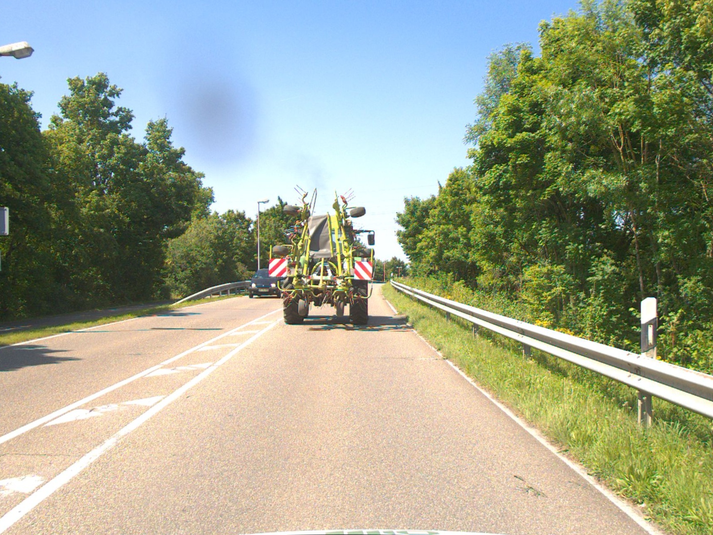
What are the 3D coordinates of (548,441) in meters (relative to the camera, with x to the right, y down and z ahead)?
(1.70, 1.47, 6.43)

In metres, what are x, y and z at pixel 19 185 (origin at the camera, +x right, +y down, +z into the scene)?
(-11.26, -2.62, 23.82)

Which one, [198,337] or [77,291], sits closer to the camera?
[198,337]

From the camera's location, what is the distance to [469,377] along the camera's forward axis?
10062 mm

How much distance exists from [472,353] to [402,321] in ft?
30.1

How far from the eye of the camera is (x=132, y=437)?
20.7 ft

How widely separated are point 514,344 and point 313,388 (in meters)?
4.48

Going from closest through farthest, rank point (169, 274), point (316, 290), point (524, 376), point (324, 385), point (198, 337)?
point (524, 376) → point (324, 385) → point (198, 337) → point (316, 290) → point (169, 274)

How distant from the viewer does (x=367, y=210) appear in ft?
58.9

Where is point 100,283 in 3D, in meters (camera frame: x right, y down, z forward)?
(-12.96, 0.77, 36.21)

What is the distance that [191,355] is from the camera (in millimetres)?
12299

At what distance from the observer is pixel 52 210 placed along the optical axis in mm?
32634

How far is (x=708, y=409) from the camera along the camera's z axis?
5378 mm

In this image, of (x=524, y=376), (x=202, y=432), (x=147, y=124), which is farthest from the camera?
(x=147, y=124)

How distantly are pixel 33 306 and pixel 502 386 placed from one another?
24.8 metres

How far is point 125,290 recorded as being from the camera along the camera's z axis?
124 feet

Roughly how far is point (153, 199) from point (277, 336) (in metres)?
28.1

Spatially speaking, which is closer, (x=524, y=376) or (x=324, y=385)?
(x=524, y=376)

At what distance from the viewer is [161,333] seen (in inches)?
644

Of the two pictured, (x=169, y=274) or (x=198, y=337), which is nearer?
(x=198, y=337)

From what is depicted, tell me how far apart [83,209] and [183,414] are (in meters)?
27.0

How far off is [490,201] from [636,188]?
656cm

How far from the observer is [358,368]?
431 inches
